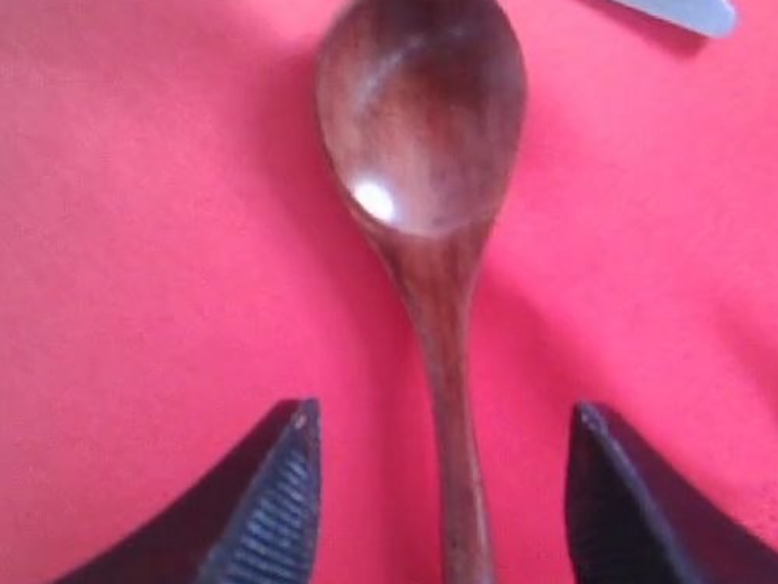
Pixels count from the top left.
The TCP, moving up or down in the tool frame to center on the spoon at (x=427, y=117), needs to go 1.7 in up.
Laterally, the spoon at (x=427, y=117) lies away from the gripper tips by 0.2 in left.
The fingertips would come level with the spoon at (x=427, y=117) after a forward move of 1.9 in.
